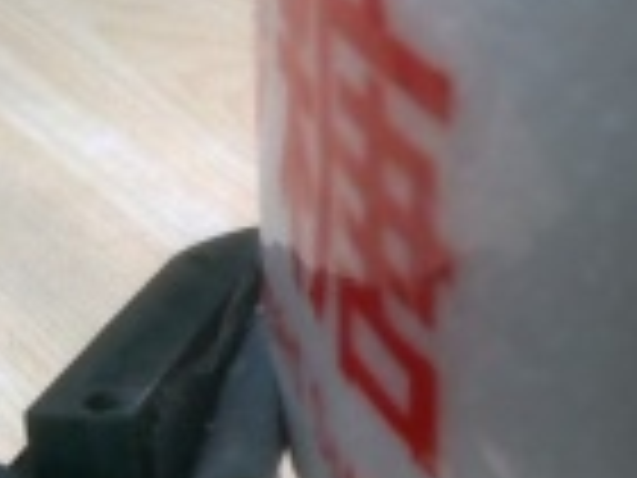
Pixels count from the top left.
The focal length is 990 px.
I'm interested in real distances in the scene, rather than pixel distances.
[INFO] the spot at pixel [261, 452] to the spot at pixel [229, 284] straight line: 0.02 metres
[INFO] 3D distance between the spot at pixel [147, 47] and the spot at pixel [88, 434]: 0.28 metres
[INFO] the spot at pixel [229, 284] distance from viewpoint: 0.09 metres
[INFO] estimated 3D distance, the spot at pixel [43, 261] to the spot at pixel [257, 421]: 0.17 metres
